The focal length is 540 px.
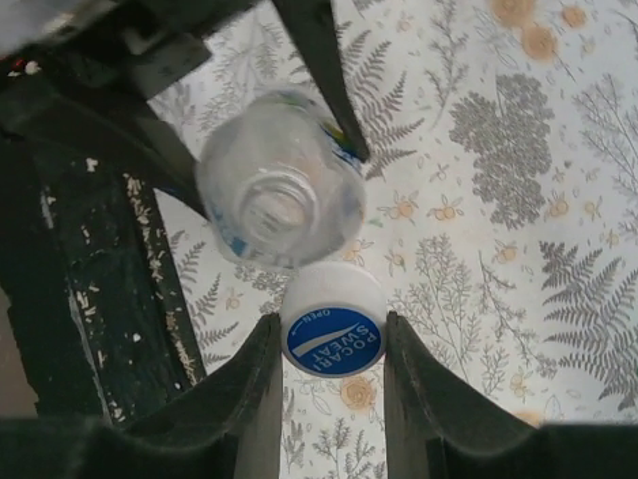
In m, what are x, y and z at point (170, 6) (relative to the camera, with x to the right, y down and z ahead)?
(-0.050, -0.079, 0.186)

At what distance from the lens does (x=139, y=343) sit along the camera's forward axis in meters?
0.449

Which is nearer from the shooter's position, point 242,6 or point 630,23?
point 242,6

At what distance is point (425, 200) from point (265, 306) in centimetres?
15.9

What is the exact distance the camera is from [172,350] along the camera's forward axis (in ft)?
1.481

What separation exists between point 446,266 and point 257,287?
0.158 meters

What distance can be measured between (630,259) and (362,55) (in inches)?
11.22

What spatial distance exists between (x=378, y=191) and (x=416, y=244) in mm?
55

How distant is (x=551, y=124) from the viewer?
447mm

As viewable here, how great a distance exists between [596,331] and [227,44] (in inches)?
15.49

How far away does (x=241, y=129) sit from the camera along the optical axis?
0.219m

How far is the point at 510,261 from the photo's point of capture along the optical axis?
440mm

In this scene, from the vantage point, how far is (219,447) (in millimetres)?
62

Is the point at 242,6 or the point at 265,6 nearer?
the point at 242,6

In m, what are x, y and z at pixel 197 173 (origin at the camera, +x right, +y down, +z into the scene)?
(-0.051, -0.028, 0.230)

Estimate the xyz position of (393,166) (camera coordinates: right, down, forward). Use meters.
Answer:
(0.063, -0.061, 0.448)

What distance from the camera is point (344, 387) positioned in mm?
438

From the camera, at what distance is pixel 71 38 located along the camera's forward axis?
193 millimetres

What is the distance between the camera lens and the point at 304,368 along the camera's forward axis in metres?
0.147

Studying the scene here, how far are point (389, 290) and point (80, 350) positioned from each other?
26.0cm
